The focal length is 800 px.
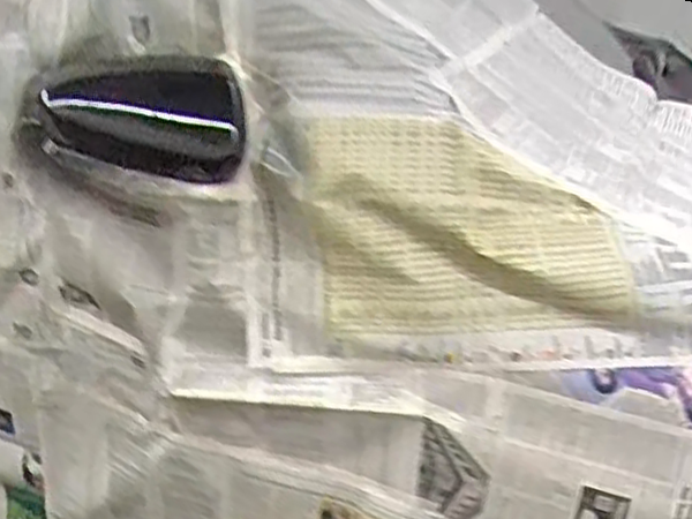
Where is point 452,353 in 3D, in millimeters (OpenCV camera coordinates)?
(120, 106, 910)

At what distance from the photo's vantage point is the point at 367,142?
0.890 m

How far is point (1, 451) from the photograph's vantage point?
1.221 meters

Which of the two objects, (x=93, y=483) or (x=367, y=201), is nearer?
(x=367, y=201)

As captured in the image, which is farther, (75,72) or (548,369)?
(75,72)

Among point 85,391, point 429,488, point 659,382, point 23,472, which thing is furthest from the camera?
point 23,472

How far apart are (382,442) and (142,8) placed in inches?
23.91

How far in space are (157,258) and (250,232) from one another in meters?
0.116

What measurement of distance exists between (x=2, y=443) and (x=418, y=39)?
2.809 feet

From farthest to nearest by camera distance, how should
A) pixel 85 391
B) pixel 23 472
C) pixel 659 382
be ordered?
pixel 23 472 → pixel 85 391 → pixel 659 382

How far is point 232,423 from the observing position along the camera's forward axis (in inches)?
39.66

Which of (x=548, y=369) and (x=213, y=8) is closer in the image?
(x=548, y=369)

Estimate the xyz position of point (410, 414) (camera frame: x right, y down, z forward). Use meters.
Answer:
(0.075, 0.181, 0.940)

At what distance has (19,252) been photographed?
1.026 metres

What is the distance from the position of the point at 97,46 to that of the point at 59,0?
83 millimetres

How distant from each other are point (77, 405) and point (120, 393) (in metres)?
0.085

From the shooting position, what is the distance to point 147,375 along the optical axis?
1029 millimetres

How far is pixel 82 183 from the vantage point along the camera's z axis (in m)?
0.948

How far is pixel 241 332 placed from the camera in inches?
37.54

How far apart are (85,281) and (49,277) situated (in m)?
0.062

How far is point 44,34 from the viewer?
3.283 ft

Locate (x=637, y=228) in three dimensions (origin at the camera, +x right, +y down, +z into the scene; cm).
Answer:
(32.6, -3.4, 91.0)

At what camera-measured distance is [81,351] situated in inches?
41.66
